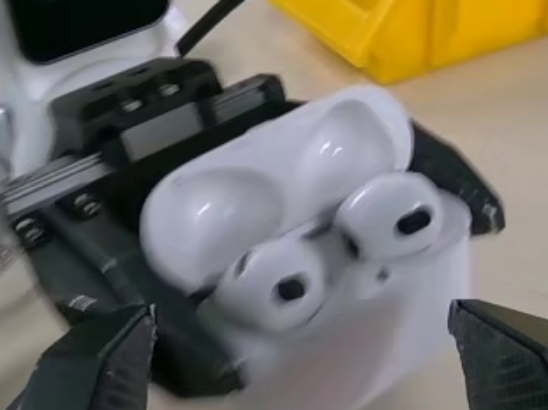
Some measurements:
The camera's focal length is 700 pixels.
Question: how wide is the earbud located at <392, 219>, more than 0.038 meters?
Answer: no

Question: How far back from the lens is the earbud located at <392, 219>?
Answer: 13.5 centimeters

